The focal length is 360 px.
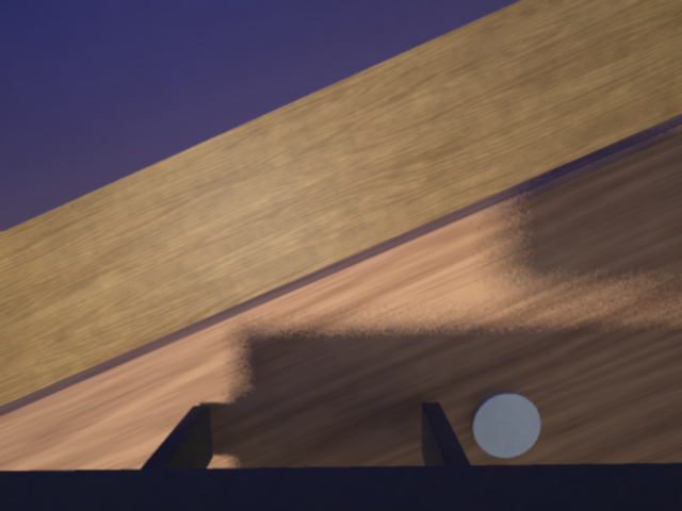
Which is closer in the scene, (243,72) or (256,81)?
(243,72)

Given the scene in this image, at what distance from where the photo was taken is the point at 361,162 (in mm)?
931

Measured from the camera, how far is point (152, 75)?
56.0 centimetres

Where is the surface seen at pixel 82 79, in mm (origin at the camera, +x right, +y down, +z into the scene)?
(-363, -248, 502)

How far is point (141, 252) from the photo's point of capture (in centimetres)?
95.0

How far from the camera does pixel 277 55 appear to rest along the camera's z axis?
0.66m

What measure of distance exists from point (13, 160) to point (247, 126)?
1.558 feet

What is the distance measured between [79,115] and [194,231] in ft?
1.31

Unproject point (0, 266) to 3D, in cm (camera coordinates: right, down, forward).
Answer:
(-90.6, 3.0, 95.1)

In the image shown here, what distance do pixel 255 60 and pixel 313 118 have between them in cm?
28.8

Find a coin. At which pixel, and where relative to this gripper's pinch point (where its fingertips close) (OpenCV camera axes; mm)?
(505, 424), offset (51, -1, 0)

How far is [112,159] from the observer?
2.602 feet

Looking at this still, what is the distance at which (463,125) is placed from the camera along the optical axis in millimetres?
923

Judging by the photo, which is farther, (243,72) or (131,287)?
(131,287)

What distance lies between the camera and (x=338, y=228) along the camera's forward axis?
0.95 metres

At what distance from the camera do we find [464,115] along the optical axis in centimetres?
92.1

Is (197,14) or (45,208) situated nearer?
(197,14)

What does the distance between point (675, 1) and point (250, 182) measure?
1.16m
